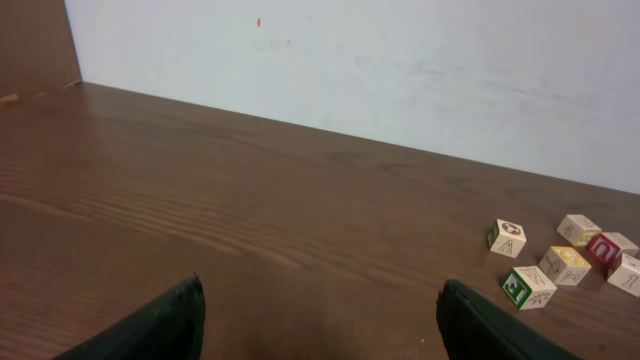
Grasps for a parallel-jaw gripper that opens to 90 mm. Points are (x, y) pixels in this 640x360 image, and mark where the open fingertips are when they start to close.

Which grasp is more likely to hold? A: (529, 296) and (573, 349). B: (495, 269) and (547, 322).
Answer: B

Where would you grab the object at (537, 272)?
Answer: [[484, 281], [566, 312]]

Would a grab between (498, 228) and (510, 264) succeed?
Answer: Yes

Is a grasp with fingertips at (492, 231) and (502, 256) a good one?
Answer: Yes

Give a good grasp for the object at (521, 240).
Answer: [[480, 238], [524, 251]]

